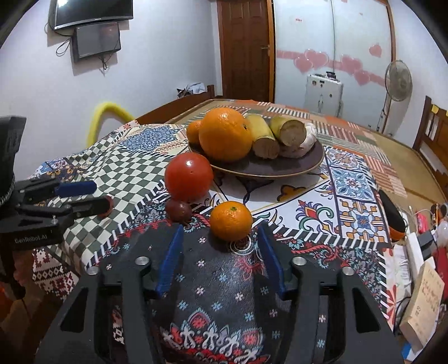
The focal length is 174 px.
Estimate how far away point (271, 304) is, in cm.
9.6
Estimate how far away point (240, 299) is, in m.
0.101
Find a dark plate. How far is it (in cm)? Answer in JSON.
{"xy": [279, 168], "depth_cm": 19.8}
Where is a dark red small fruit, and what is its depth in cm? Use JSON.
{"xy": [178, 210], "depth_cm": 15.2}
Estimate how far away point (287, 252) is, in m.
0.083
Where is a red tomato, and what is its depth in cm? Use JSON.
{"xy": [188, 177], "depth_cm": 15.2}
